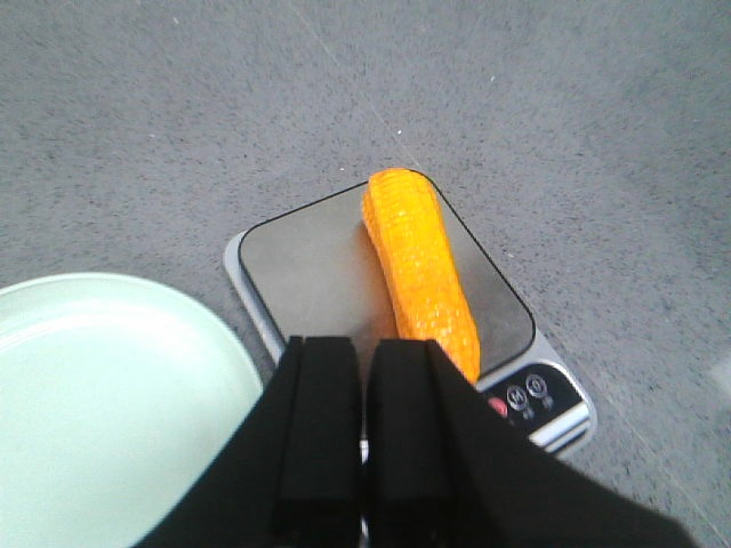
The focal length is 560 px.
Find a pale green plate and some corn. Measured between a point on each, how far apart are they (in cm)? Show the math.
Pale green plate: at (128, 385), depth ≈ 30.5 cm
Corn: at (402, 214), depth ≈ 29.4 cm
Gap across the image ≈ 17.4 cm
Depth gap = 30.5 − 29.4 = 1.1 cm
Distance = √(gap across the image² + depth gap²) = √(17.4² + 1.1²) = 17.4 cm
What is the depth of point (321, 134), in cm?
43.0
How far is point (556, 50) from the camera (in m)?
0.52
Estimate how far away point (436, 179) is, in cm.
42.1
